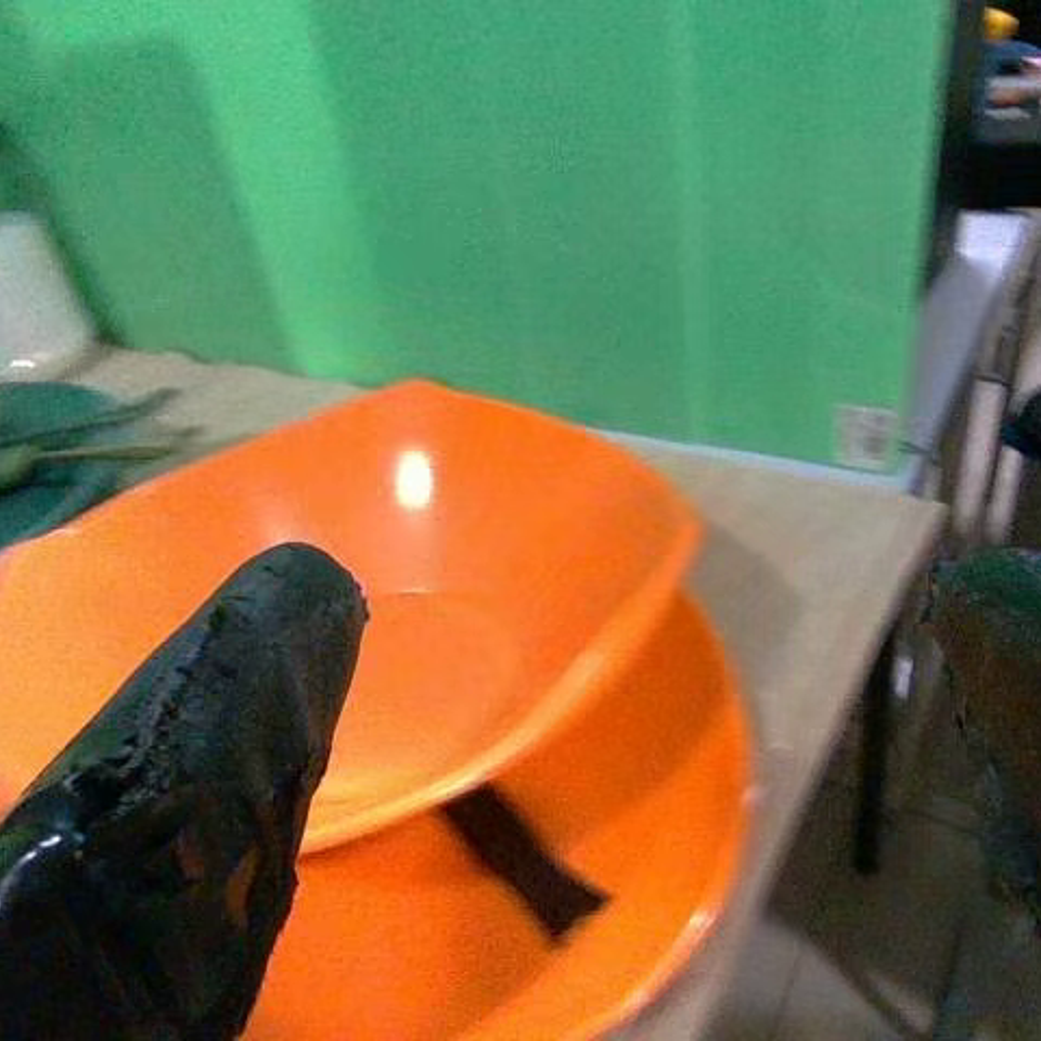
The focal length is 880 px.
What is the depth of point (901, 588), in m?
0.308
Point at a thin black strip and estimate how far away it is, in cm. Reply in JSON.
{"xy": [521, 859], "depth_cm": 22.7}
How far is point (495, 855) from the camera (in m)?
0.229
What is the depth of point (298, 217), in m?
0.447
